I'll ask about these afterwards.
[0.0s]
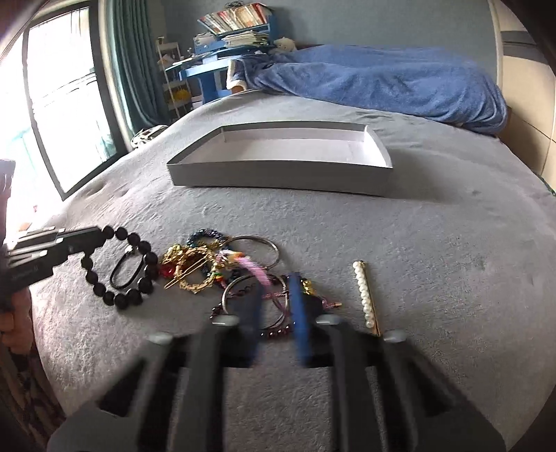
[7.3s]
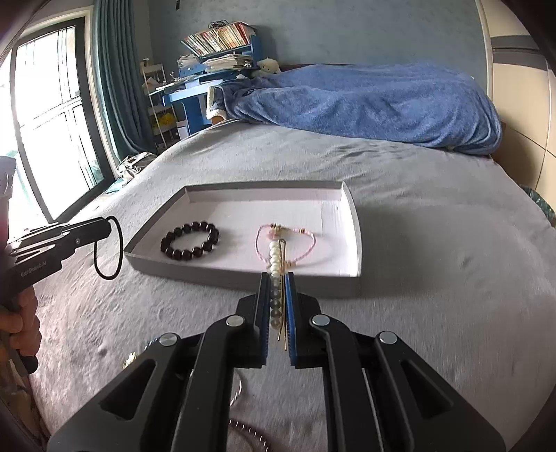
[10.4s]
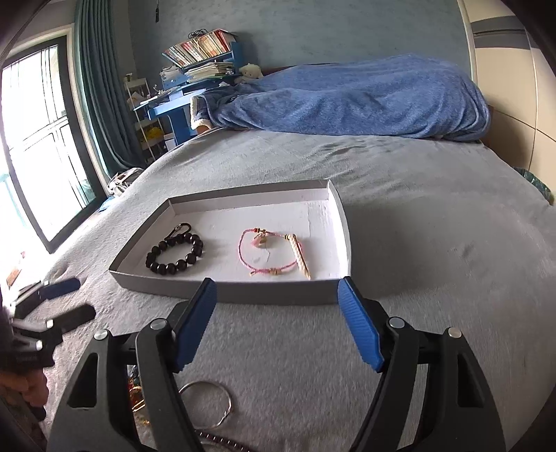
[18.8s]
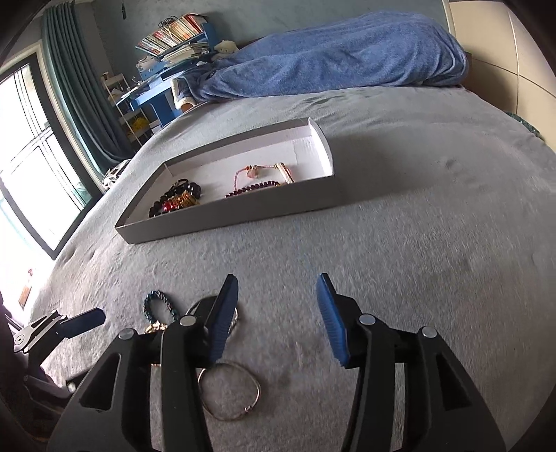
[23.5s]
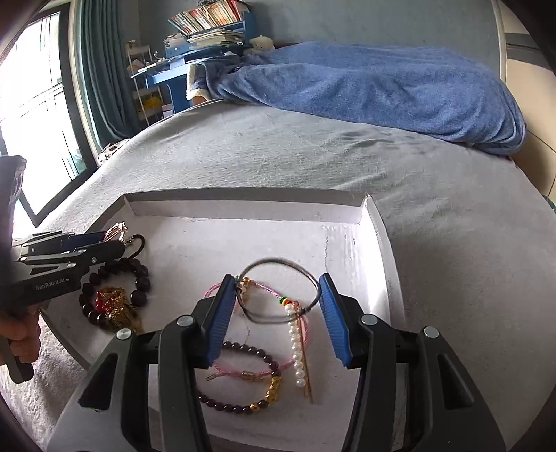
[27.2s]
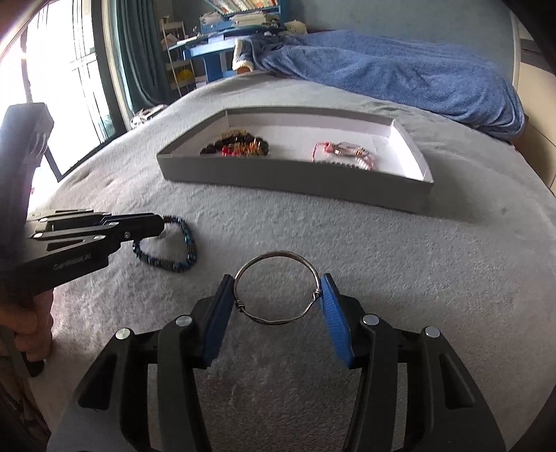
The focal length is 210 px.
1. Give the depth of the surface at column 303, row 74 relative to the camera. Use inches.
The range from the camera to the surface at column 303, row 74 is 30.0 inches.
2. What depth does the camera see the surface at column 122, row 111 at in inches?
The depth at the surface at column 122, row 111 is 55.1 inches.
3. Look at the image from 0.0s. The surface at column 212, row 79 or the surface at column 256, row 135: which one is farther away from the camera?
Between the surface at column 212, row 79 and the surface at column 256, row 135, the more distant from the lens is the surface at column 212, row 79.
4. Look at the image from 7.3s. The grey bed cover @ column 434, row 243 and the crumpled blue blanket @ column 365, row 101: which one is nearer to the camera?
Looking at the grey bed cover @ column 434, row 243 and the crumpled blue blanket @ column 365, row 101, the camera sits closer to the grey bed cover.
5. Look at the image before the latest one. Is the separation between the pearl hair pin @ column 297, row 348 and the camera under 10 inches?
Yes.
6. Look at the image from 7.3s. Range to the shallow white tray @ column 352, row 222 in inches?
The camera is separated from the shallow white tray @ column 352, row 222 by 9.7 inches.
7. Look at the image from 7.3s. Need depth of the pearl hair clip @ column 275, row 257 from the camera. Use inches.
The pearl hair clip @ column 275, row 257 is at a depth of 5.1 inches.
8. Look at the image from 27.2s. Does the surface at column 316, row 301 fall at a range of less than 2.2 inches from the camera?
No.
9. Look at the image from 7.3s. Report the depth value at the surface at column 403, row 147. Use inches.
The estimated depth of the surface at column 403, row 147 from the camera is 23.5 inches.
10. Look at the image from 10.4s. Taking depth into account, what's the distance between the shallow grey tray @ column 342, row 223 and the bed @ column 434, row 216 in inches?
The straight-line distance between the shallow grey tray @ column 342, row 223 and the bed @ column 434, row 216 is 6.9 inches.
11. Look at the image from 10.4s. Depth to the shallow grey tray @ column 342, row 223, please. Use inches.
The range from the camera to the shallow grey tray @ column 342, row 223 is 9.1 inches.
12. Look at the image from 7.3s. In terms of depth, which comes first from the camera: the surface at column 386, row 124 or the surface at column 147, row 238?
Between the surface at column 147, row 238 and the surface at column 386, row 124, the nearer to the camera turns out to be the surface at column 147, row 238.
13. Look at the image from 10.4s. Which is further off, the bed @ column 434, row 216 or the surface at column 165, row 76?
Of the bed @ column 434, row 216 and the surface at column 165, row 76, the one sitting further away is the surface at column 165, row 76.
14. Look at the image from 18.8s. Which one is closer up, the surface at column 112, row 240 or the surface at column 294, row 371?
Looking at the surface at column 112, row 240 and the surface at column 294, row 371, what sits nearer the lens is the surface at column 294, row 371.
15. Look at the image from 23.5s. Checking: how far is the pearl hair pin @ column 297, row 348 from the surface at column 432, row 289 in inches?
The estimated distance from the surface at column 432, row 289 to the pearl hair pin @ column 297, row 348 is 4.9 inches.
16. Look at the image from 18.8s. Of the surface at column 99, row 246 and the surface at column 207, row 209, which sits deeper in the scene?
For the surface at column 99, row 246 versus the surface at column 207, row 209, the deeper object is the surface at column 99, row 246.
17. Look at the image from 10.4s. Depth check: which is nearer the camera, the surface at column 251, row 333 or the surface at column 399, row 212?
The nearer to the camera, of the surface at column 251, row 333 and the surface at column 399, row 212, is the surface at column 251, row 333.
